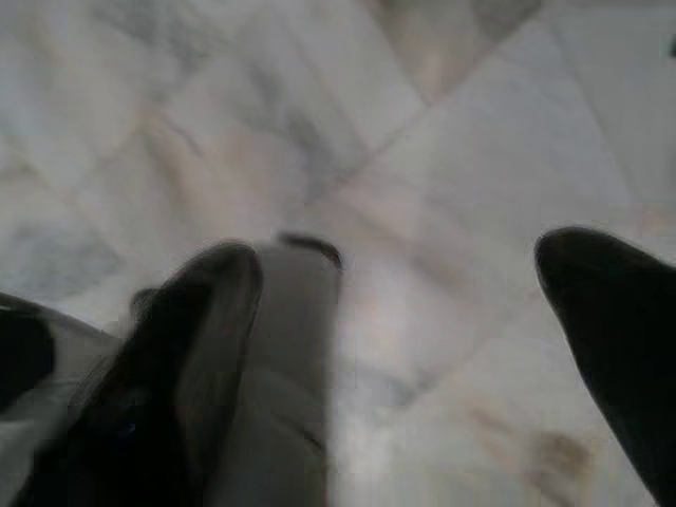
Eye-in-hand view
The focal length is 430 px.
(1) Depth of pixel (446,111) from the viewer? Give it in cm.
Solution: Its depth is about 64.8 cm.
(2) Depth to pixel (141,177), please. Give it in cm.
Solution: About 65.6 cm.
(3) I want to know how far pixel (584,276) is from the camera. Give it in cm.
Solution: Roughly 8.3 cm from the viewpoint.
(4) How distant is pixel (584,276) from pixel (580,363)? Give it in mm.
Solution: I'd say 19 mm.
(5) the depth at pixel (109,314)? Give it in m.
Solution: The depth is 0.656 m.
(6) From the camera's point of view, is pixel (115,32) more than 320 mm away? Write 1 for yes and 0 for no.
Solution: 1
